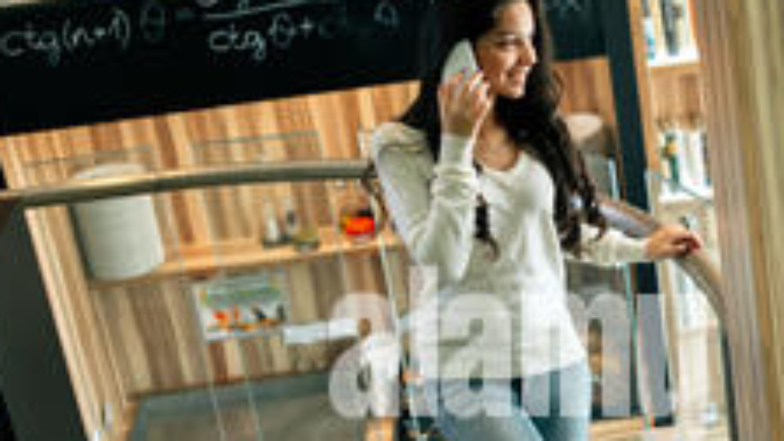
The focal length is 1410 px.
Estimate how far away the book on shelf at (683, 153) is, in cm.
544.5
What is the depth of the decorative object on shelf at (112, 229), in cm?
389.3
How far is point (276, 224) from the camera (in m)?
3.809
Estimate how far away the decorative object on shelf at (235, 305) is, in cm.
401.2
